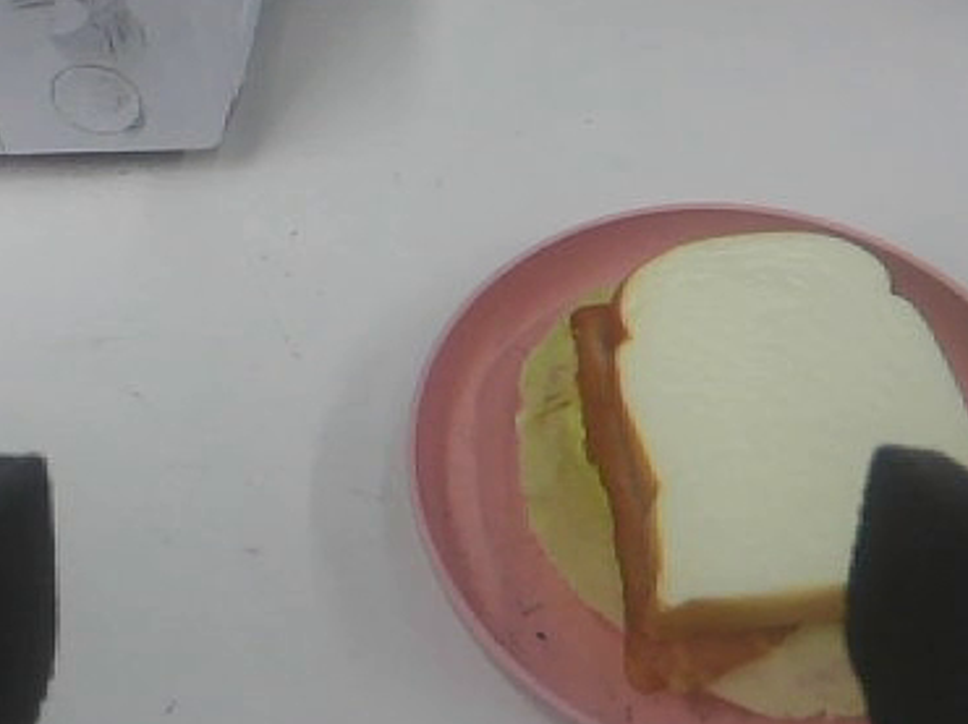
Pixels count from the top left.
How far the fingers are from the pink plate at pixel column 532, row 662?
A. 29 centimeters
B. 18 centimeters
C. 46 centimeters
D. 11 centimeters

A.

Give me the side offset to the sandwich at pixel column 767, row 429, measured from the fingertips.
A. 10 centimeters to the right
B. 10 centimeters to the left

A.

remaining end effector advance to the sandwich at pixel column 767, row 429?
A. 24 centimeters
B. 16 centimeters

A.

